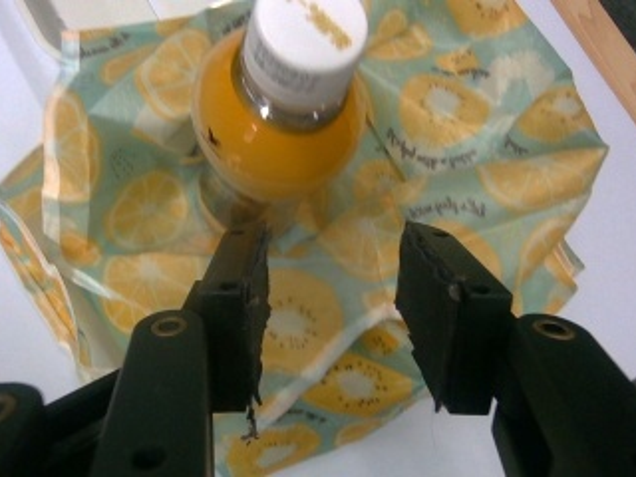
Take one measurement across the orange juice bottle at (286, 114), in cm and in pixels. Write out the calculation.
Actual span ≈ 5.7 cm
Endpoints: (193, 114), (364, 114)
Span in pixels = 364 − 193 = 171 px
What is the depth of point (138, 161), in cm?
21.6
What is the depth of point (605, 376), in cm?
5.8
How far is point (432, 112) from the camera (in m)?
0.225
